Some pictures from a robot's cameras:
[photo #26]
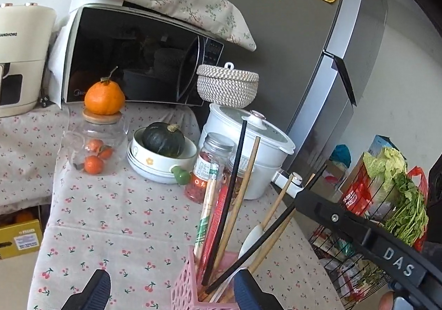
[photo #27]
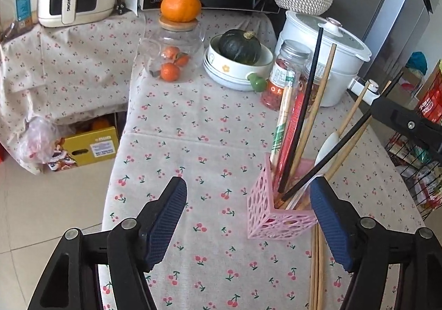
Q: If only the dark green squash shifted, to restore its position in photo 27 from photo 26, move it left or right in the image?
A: right
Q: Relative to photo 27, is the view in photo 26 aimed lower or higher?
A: higher
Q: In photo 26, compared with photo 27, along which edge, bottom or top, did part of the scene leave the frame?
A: bottom
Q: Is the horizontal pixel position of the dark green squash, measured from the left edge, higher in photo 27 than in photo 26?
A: yes
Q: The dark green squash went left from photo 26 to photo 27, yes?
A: no
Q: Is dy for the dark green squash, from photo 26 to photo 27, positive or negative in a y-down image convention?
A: negative
